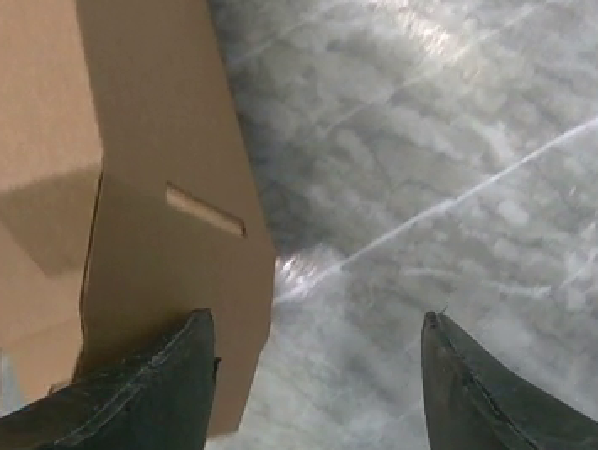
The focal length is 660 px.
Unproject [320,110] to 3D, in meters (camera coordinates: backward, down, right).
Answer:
(-0.222, -0.038, 0.008)

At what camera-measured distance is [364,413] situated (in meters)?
0.222

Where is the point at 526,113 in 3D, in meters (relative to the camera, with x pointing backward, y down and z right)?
(-0.202, -0.034, 0.070)

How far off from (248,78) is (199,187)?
83 mm

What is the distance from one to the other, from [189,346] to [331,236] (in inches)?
4.06

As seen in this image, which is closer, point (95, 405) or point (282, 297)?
point (95, 405)

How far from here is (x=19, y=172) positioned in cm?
12.2

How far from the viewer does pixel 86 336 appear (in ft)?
0.410

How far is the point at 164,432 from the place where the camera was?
4.25 inches

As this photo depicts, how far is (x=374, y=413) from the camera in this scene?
0.220m

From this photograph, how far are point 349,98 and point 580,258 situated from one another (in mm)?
89

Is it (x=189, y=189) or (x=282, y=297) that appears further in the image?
(x=282, y=297)

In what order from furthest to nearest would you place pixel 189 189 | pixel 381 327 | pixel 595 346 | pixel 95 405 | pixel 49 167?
pixel 381 327 > pixel 595 346 > pixel 189 189 > pixel 49 167 > pixel 95 405

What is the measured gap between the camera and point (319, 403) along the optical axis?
0.742ft

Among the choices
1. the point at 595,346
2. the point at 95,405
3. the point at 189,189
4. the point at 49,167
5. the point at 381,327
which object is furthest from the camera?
the point at 381,327

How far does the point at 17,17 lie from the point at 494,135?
0.137 metres

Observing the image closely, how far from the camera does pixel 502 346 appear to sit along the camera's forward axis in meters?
0.206

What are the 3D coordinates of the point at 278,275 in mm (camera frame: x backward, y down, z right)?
(-229, 17, -7)

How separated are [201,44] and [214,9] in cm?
4.5

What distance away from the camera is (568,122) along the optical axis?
19.8 cm

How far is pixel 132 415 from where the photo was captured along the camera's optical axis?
9.3 centimetres

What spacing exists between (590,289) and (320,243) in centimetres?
8.7

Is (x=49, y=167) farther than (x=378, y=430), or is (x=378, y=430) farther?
(x=378, y=430)
